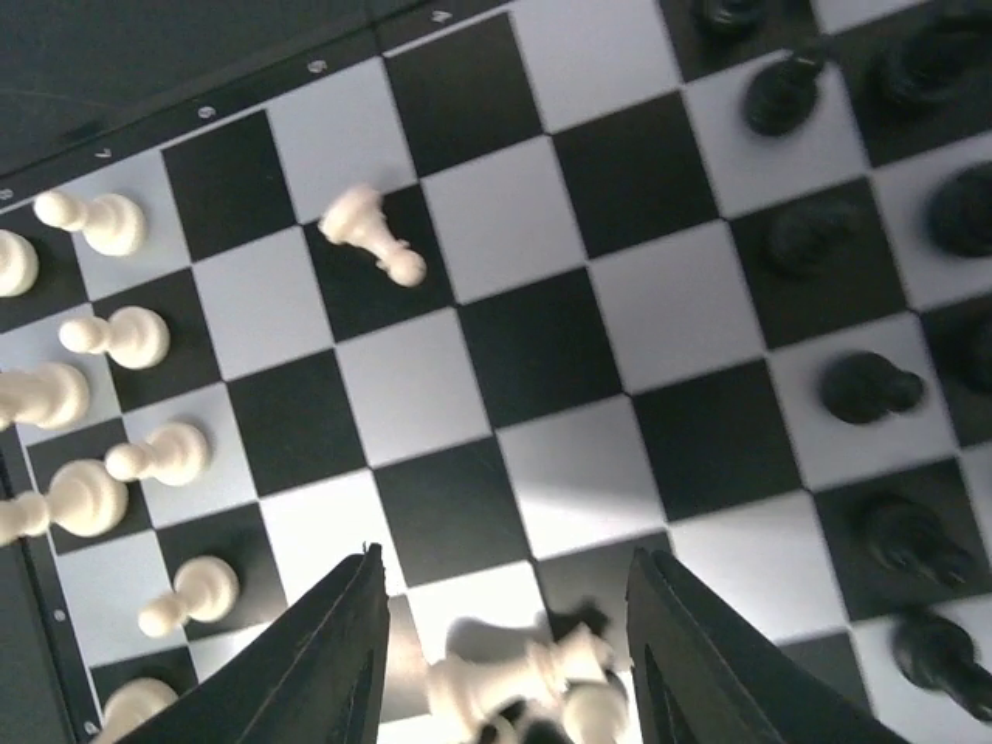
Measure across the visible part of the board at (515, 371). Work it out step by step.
Actual span ≈ 21.0 cm
Endpoints: (84, 371), (952, 371)
Span in pixels = 952 - 84 = 868 px
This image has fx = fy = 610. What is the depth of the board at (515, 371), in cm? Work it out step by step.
Depth = focal length · actual span / span in pixels = 610 · 21.0 / 868 = 14.8 cm
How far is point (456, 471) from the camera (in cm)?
14.6
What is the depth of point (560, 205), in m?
0.140
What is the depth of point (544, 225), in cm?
14.1
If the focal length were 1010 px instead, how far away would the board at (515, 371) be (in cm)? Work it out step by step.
Depth = focal length · actual span / span in pixels = 1010 · 21.0 / 868 = 24.4 cm
